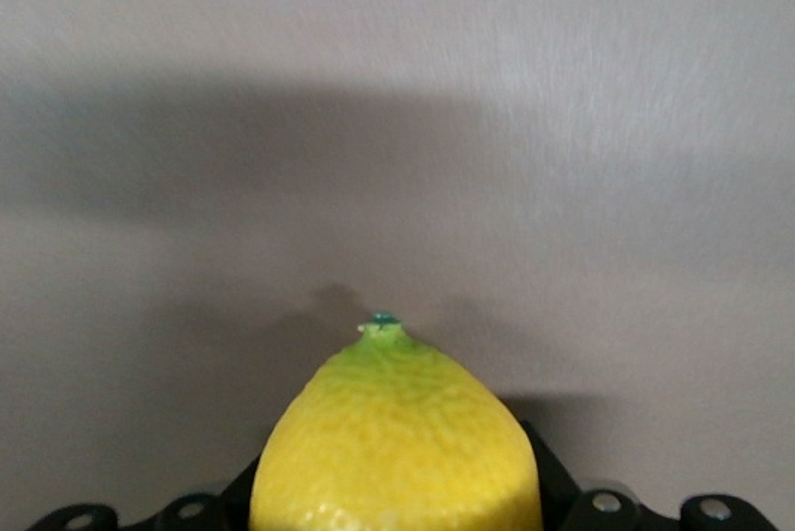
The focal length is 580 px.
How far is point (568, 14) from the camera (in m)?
0.136
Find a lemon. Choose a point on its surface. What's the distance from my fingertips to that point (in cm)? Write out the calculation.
Where the fingertips would meet: at (413, 440), depth ≈ 16.4 cm
Lemon: at (395, 480), depth ≈ 9.7 cm
Ahead = object depth − fingertip depth = 9.7 − 16.4 = -6.7 cm
Right of the fingertips ≈ 0.2 cm
Down from the fingertips ≈ -1.8 cm
Straight-line distance = √(ahead² + right² + down²) = √((-6.7)² + 0.2² + (-1.8)²) = 6.9 cm
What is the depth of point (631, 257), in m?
0.149
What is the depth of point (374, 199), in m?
0.141
